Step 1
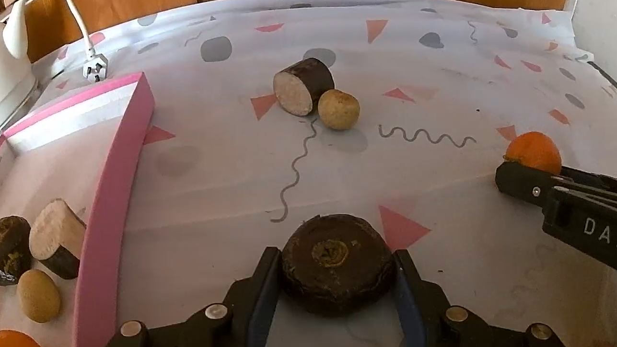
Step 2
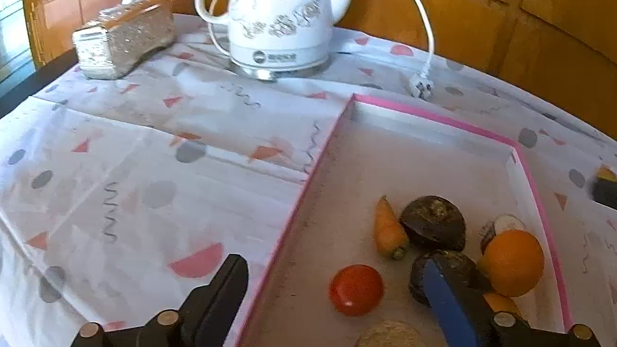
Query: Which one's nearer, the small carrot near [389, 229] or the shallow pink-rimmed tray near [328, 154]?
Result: The small carrot.
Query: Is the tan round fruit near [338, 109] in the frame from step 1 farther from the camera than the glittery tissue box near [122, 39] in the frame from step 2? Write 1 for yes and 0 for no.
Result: 0
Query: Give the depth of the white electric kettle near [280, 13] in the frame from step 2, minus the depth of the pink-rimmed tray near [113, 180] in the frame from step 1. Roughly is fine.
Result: 19 cm.
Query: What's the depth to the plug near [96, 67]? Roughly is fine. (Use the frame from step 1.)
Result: 23 cm.
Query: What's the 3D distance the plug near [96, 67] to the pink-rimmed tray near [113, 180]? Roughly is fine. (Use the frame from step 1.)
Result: 23 cm.
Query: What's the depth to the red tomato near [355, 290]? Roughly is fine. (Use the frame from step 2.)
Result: 14 cm.
